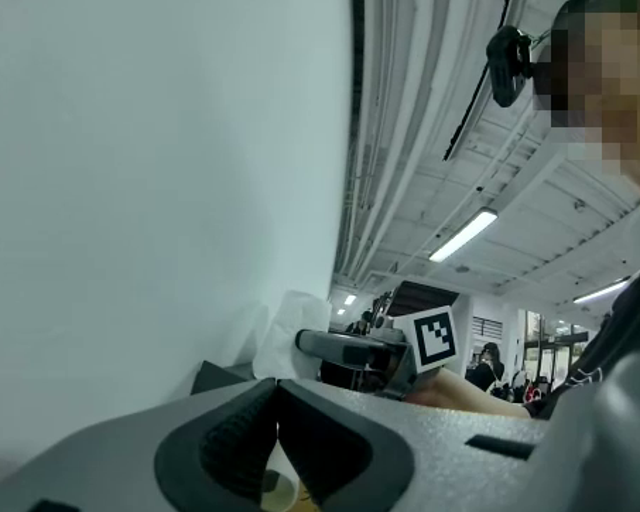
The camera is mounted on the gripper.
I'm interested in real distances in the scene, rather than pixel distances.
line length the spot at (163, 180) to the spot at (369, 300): 474.8 centimetres
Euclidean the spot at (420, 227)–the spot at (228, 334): 313.8 centimetres
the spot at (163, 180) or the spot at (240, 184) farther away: The spot at (240, 184)
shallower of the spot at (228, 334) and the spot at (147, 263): The spot at (147, 263)
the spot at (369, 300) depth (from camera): 458.2 centimetres
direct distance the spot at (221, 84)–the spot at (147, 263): 11.4 centimetres
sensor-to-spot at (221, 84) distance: 10.3 centimetres
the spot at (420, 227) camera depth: 291.3 centimetres
